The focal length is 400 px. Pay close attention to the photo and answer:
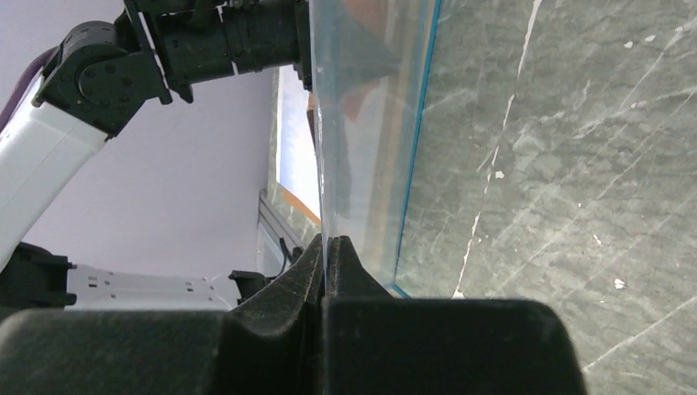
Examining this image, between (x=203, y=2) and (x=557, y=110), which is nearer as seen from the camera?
(x=557, y=110)

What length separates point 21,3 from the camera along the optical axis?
519mm

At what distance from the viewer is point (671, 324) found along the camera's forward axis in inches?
8.97

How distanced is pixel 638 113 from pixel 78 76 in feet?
1.22

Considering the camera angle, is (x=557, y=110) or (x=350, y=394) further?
(x=557, y=110)

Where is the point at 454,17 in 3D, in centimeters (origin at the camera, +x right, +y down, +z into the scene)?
(9.2, -15.5, 34.1)

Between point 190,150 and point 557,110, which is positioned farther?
point 190,150

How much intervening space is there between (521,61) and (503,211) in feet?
0.38

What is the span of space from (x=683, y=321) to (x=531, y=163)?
130 millimetres

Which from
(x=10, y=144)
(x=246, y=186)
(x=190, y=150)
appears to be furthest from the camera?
(x=246, y=186)

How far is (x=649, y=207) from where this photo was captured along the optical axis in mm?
231

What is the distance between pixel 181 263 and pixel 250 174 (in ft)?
0.75

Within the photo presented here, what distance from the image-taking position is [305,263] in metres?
0.11

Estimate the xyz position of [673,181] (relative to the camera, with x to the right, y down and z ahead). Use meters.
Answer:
(0.182, -0.009, 0.220)

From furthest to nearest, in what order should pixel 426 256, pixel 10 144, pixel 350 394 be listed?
1. pixel 426 256
2. pixel 10 144
3. pixel 350 394

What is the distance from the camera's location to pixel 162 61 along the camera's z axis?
0.31 metres

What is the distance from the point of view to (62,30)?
552 mm

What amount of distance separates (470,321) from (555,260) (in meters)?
0.29

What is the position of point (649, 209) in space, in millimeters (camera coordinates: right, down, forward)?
(177, 7, 231)

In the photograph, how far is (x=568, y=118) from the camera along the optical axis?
26.6 cm

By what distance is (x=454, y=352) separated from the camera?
3.1cm

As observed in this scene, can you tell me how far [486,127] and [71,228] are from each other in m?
0.68

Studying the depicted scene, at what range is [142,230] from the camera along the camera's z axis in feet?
2.41
